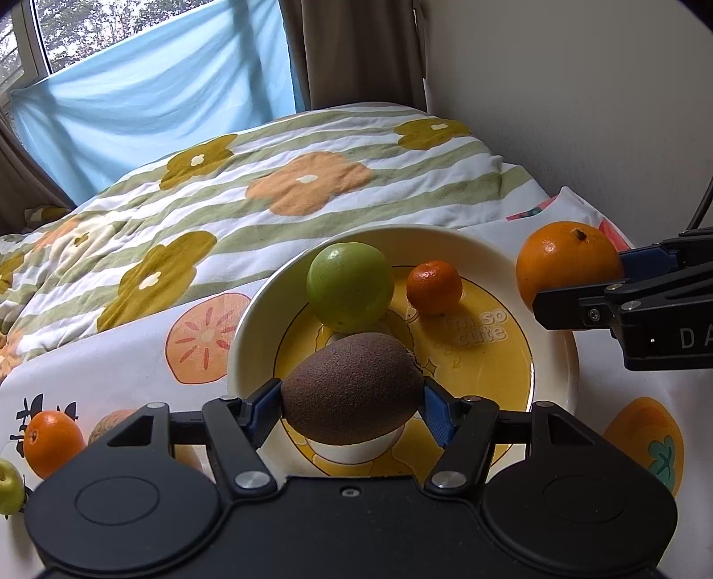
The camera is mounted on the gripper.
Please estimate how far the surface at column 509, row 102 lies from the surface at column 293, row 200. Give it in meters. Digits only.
0.704
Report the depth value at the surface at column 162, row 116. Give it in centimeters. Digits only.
107.2
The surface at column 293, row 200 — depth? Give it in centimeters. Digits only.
67.2
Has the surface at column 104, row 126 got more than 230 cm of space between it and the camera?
no
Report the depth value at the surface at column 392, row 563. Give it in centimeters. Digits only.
4.1
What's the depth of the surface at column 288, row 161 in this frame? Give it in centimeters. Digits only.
80.2
